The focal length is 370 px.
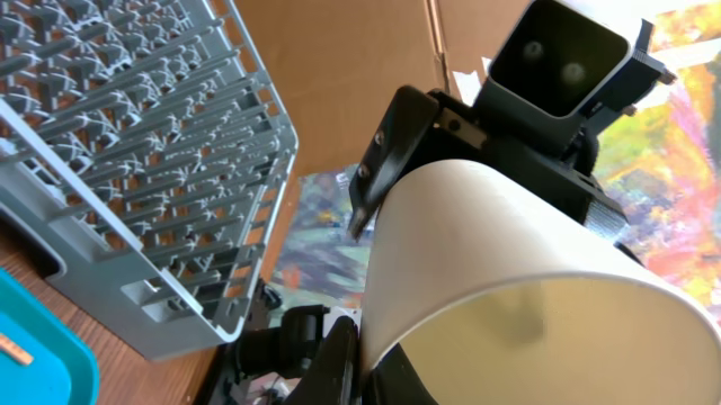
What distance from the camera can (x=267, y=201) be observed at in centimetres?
60.9

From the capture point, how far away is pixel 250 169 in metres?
0.627

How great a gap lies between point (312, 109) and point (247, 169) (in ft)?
1.083

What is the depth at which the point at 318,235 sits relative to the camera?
111.0 centimetres

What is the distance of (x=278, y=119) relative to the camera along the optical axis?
2.416ft

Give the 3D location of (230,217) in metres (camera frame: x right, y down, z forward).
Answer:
(-0.190, 0.020, 0.527)

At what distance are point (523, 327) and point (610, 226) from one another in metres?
0.076

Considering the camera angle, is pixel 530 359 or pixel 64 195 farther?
pixel 64 195

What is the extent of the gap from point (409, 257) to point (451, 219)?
0.014 metres

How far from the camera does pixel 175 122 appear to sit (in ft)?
1.604

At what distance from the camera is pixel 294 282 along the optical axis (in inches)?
47.48

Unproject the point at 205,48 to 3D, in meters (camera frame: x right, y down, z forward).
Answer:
(-0.272, -0.269, 0.631)

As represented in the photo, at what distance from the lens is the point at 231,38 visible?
686 mm

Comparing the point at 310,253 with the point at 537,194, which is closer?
the point at 537,194

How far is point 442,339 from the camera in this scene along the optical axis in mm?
122

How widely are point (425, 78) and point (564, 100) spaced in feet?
2.372

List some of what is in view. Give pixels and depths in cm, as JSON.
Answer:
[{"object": "cup", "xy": [507, 281], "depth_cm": 6.2}]

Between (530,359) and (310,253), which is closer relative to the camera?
(530,359)
